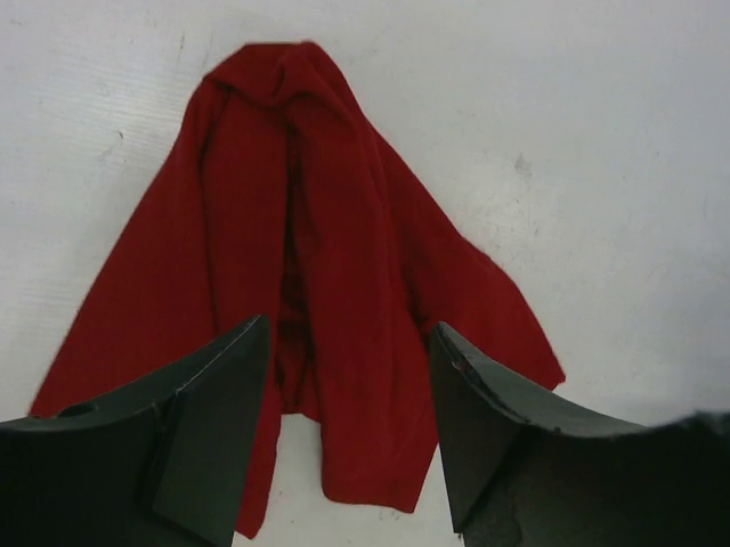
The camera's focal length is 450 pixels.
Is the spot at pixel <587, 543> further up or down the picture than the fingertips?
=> down
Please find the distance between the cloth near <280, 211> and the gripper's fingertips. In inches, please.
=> 5.5 inches
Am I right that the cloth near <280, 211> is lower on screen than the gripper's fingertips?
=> no
